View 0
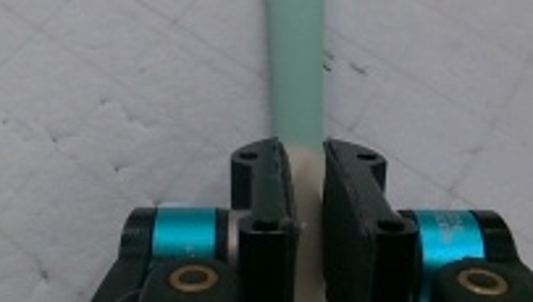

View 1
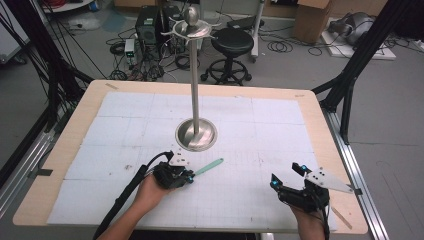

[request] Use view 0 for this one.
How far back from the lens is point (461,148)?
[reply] 4.8in
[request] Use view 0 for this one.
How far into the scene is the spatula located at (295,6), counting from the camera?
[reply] 5.3in
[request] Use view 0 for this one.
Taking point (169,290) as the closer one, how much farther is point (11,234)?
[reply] 1.8in
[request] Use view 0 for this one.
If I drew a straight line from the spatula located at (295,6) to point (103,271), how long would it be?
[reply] 2.9in
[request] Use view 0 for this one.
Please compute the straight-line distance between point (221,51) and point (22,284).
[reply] 2.5in
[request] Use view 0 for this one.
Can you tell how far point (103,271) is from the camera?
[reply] 4.2in
